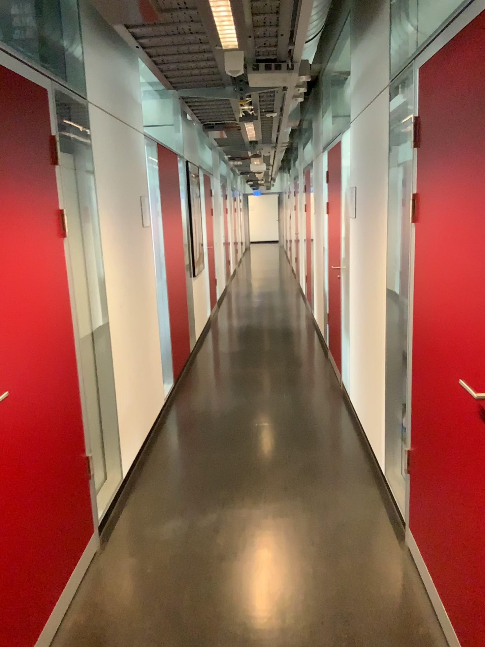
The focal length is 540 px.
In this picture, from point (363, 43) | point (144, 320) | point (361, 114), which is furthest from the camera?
point (144, 320)

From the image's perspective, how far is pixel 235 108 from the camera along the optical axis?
4.31 meters

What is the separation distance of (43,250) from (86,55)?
1.22m

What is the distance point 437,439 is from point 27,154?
184 cm

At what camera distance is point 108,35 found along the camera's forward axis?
3.07 meters

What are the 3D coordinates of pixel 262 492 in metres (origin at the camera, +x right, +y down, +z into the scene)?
(0.12, 1.01, 3.08)

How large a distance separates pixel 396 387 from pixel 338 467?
3.08 feet

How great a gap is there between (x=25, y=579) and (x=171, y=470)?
1.53 m

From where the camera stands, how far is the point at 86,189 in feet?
8.89

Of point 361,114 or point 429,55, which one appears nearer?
point 429,55

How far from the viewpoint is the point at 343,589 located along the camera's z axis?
2.29 m

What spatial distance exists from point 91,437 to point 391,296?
66.8 inches

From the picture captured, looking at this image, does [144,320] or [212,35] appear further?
[144,320]

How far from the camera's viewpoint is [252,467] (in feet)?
11.1

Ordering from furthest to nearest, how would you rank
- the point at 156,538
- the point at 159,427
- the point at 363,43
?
the point at 159,427 > the point at 363,43 > the point at 156,538

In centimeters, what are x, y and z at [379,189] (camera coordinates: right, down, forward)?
(78, -72, 306)

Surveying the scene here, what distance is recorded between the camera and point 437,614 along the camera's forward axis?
2.09 metres

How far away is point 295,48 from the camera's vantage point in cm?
261

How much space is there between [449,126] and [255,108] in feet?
9.42

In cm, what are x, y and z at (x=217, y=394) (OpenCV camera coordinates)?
(-22, 70, 485)

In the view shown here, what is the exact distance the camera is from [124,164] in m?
3.43

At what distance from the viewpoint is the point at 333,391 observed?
4676 millimetres

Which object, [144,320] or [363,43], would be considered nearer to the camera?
[363,43]
